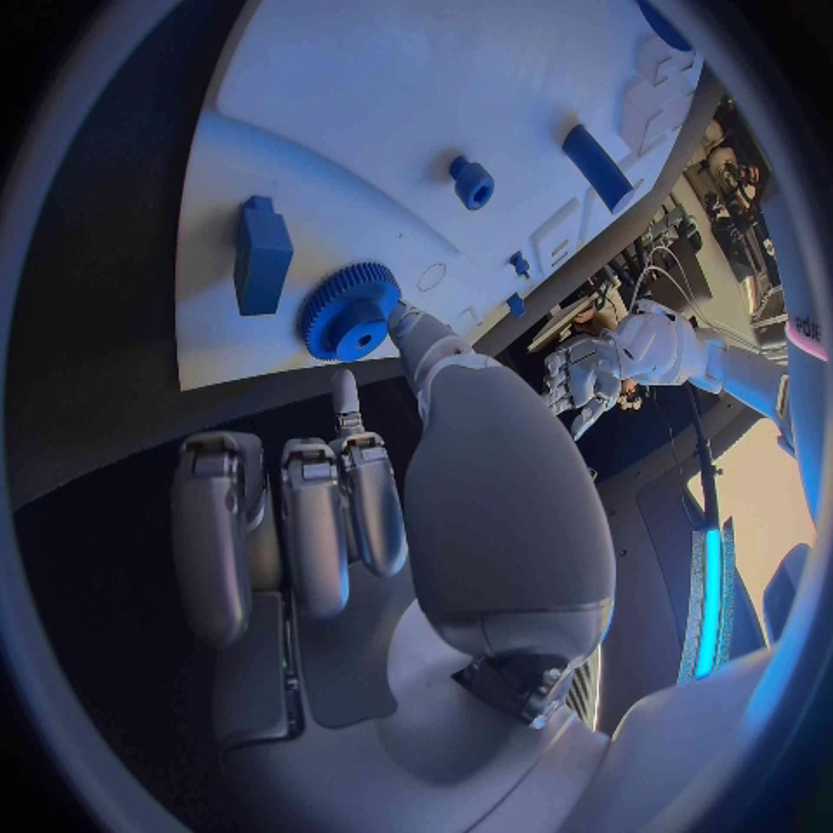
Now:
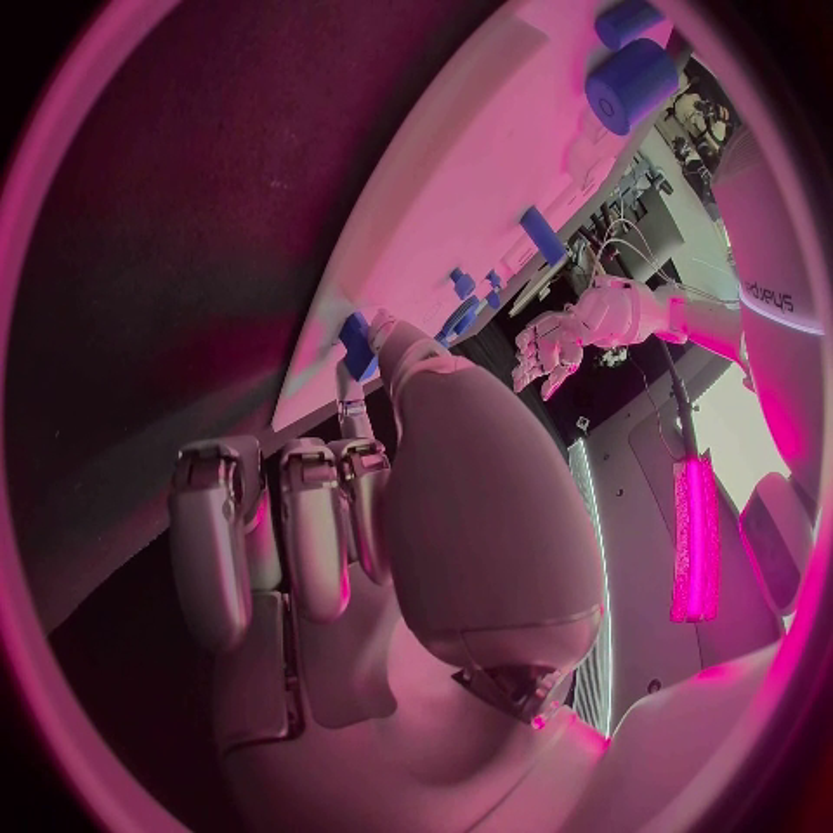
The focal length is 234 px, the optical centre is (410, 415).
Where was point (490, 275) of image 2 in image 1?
[515, 257]
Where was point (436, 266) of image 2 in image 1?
[430, 132]
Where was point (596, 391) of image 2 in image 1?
[607, 444]
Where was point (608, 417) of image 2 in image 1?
[617, 472]
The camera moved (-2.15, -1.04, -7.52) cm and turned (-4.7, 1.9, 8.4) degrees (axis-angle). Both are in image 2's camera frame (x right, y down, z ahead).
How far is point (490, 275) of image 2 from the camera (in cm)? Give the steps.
In image 1: (515, 257)
Lens distortion: too large to triangulate
Depth by eye ~ 24.9 cm
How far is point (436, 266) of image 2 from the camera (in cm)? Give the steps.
In image 1: (430, 132)
Lens distortion: too large to triangulate
Depth by eye ~ 12.5 cm
